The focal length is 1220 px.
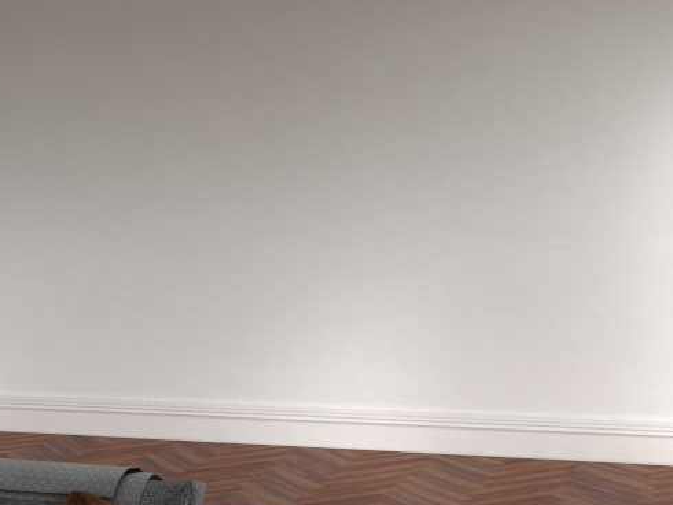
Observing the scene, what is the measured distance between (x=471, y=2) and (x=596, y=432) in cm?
247

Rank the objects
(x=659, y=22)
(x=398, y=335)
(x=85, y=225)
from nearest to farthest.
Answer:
1. (x=659, y=22)
2. (x=398, y=335)
3. (x=85, y=225)

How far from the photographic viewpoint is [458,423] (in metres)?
6.99

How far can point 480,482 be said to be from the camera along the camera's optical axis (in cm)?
634

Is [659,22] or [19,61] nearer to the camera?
[659,22]

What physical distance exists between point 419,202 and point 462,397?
3.75 ft

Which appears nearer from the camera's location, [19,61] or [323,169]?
[323,169]

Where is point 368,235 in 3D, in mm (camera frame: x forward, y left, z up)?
(7114, -185, 97)

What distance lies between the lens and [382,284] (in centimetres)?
711

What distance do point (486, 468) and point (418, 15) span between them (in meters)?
2.55

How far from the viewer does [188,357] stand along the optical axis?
24.6 ft

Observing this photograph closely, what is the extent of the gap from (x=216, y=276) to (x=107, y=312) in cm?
78

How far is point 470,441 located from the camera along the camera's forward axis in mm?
6984

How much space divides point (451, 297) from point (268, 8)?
1.99 m

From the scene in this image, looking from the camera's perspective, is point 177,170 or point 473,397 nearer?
point 473,397

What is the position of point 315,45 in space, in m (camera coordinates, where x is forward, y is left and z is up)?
(7.15, 0.13, 1.19)

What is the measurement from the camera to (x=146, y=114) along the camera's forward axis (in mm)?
7476

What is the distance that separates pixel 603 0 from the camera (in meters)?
6.67

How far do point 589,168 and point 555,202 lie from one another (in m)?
0.26

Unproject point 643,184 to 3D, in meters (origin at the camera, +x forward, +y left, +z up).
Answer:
(6.66, -1.63, 0.36)

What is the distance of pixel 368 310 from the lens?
7.14m

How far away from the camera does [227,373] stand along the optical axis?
24.3ft

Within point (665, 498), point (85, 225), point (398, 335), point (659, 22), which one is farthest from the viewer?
point (85, 225)
